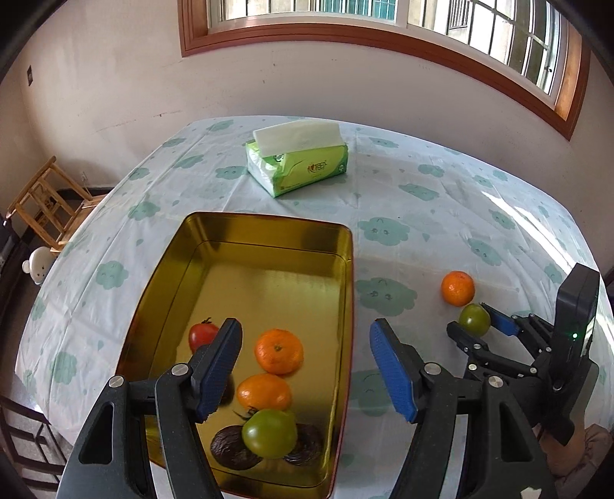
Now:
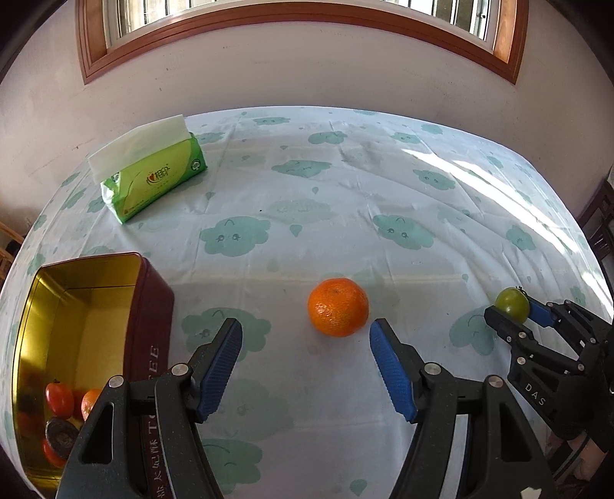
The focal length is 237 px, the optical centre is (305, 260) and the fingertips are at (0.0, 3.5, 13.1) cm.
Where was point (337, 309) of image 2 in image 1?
[463, 288]
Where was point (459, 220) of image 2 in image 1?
[517, 252]
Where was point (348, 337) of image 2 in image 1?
[461, 308]
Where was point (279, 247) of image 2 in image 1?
[416, 245]
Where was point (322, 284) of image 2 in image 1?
[451, 273]
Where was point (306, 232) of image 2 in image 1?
[432, 239]
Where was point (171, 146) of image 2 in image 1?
[330, 147]
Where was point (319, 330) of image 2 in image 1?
[447, 301]
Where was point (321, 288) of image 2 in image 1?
[451, 275]
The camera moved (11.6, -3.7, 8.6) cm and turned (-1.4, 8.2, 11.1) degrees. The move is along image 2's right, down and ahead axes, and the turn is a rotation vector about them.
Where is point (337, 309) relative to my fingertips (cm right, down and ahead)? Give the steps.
Same point in image 1: (463, 288)
Lens distortion: too large to triangulate
Estimated depth: about 14.1 cm
Right of the camera = (x - centre x) * depth / focal length = (337 - 305) * 14.1 / 237 = 1.9 cm
Down from the camera = (y - centre y) * depth / focal length = (309 - 260) * 14.1 / 237 = 2.9 cm
Offset = (right, down, depth) - fingertips = (1.9, 2.9, 14.1) - (0.0, 3.5, 13.1) = (1.9, -0.6, 1.0) cm
Would the fingertips close on that exact spot? maybe
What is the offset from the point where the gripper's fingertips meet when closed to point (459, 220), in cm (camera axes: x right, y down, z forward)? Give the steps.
Same point in image 1: (517, 252)
Lens distortion: too large to triangulate
Estimated depth: about 23.5 cm
Right of the camera: about 18.4 cm
Down from the camera: about -4.9 cm
Offset = (right, down, depth) - fingertips = (18.4, -4.9, 23.5) - (0.0, 3.5, 13.1) = (18.4, -8.4, 10.4) cm
Would the fingertips close on that exact spot? no
